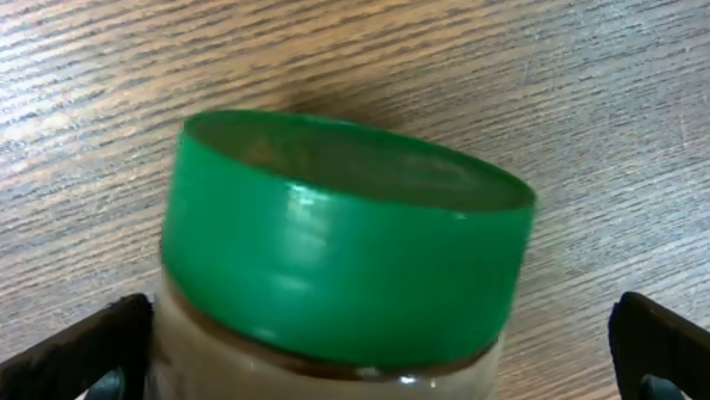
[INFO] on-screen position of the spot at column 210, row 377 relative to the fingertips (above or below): below
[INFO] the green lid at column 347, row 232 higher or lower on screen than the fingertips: higher
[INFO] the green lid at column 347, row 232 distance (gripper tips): 34 mm
